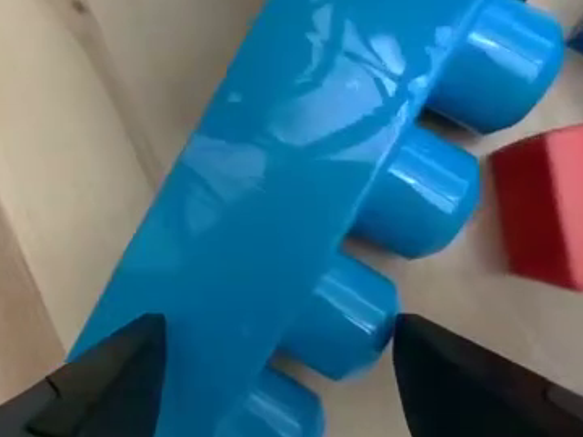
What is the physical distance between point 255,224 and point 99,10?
8.7 centimetres

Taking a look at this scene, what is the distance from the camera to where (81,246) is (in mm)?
143

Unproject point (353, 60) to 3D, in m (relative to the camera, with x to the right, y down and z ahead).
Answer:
(0.012, -0.030, 0.104)

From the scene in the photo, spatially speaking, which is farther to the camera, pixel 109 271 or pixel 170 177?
pixel 109 271

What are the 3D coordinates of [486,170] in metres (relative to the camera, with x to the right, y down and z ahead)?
(0.048, -0.012, 0.137)

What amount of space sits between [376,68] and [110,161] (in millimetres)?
79

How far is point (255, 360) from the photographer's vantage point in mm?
105

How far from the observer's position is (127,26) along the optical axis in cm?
14.4

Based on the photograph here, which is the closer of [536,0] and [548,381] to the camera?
[548,381]

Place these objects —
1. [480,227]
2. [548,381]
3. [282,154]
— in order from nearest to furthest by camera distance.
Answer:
1. [548,381]
2. [282,154]
3. [480,227]

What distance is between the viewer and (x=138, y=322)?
3.66 inches

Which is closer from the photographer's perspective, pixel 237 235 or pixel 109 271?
pixel 237 235

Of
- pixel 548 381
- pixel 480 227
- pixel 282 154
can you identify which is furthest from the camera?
pixel 480 227

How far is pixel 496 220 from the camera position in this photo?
0.449 ft

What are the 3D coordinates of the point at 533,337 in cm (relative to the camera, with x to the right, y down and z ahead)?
(6.0, 3.0, 13.6)

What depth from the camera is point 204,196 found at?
0.10m

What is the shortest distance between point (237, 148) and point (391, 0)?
41 millimetres

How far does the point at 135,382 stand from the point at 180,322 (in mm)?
28

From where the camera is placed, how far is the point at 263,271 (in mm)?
104

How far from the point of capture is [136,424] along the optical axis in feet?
0.26

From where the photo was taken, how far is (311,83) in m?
0.10

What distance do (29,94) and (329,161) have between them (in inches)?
3.81

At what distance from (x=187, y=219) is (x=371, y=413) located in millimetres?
74
